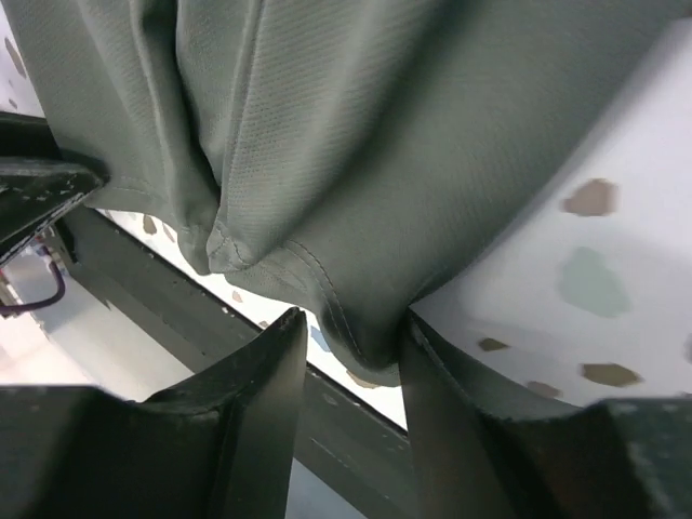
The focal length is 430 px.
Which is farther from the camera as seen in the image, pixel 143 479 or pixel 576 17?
pixel 576 17

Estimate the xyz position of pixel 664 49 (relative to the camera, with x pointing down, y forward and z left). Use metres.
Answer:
(-0.037, 0.071, -0.053)

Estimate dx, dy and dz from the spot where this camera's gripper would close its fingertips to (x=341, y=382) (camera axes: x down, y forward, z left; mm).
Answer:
(38, 55, 5)

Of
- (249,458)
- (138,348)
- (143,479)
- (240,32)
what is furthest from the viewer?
(138,348)

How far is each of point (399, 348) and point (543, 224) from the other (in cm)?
6.6

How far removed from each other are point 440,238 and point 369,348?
0.053 m

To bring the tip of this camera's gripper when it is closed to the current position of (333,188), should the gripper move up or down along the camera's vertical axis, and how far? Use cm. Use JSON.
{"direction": "up", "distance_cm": 3.9}

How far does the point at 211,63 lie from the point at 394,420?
0.159 meters

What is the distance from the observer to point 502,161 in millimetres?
90

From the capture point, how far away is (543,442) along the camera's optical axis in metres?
0.042

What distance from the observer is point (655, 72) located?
0.074 meters

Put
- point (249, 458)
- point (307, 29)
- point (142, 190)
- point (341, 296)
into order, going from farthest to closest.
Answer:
point (142, 190) → point (341, 296) → point (307, 29) → point (249, 458)

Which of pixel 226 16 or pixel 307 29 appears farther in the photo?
pixel 226 16

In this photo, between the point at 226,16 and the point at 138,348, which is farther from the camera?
the point at 138,348

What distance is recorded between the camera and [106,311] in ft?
1.294

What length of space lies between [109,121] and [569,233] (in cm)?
17.4

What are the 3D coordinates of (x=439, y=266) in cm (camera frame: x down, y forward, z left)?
(0.0, 11.6, -2.3)

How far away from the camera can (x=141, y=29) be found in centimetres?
12.4

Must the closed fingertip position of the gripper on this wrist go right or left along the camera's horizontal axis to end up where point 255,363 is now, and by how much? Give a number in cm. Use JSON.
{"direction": "left", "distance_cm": 2.0}

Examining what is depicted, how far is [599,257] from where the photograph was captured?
97 mm

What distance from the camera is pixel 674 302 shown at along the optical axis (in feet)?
0.302

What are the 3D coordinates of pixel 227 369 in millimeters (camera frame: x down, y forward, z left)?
(22, 90, 27)

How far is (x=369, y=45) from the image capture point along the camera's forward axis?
0.082m

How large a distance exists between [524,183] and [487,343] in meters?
0.059

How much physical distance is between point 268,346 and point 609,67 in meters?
0.090

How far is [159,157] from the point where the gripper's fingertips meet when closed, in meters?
0.092

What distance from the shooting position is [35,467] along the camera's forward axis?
3.0 cm
